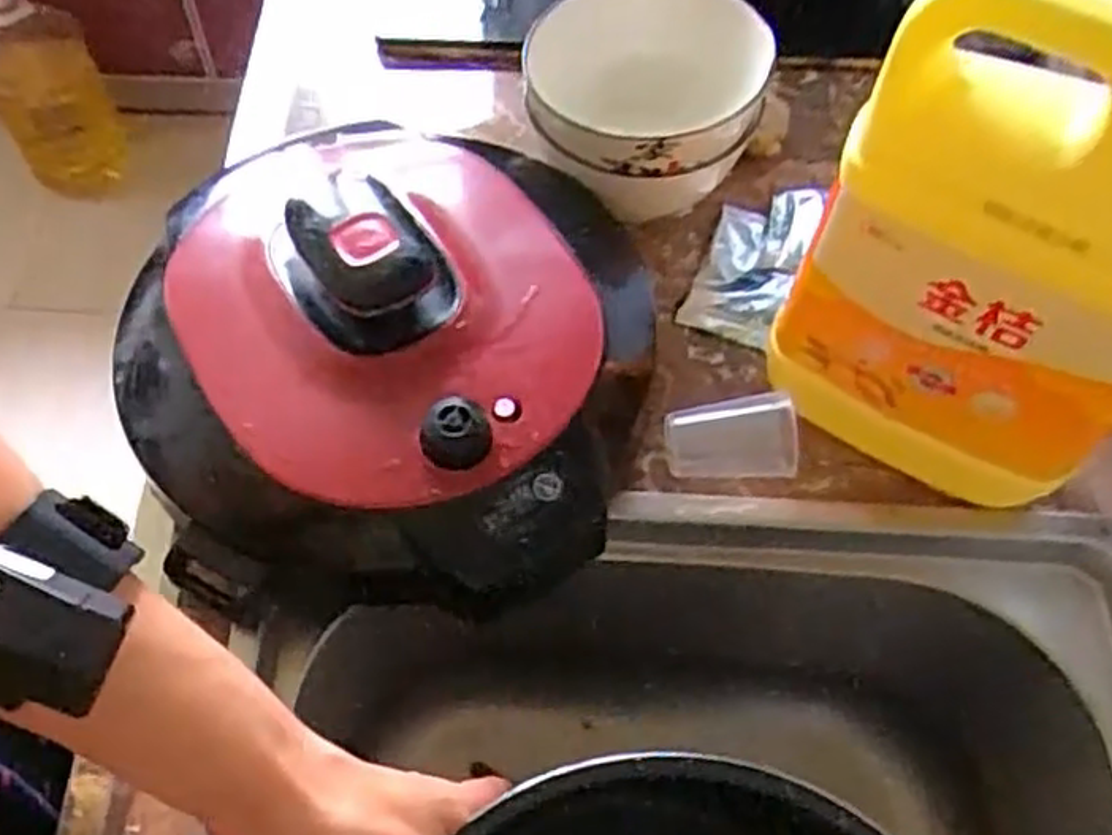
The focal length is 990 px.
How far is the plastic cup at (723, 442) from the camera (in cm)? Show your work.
Edge pixels: (663, 441), (798, 435)
Physical size ≈ 6.6 cm
Size in the image = √((798 − 663)² + (441 − 435)²) = 135 px
Distance from the camera = focal length × physical size / size in the image = 990 × 6.6 / 135 = 48.4 cm
